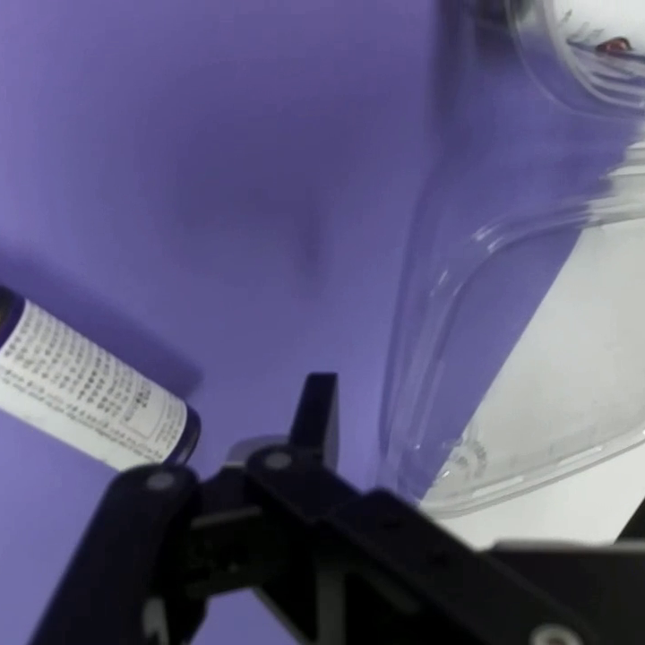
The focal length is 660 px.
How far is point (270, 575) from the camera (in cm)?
11.6
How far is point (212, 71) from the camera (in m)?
0.164
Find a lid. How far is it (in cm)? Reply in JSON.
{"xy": [606, 322], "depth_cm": 28.9}
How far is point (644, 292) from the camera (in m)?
0.295
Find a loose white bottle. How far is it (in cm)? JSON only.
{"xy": [78, 381], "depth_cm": 15.5}
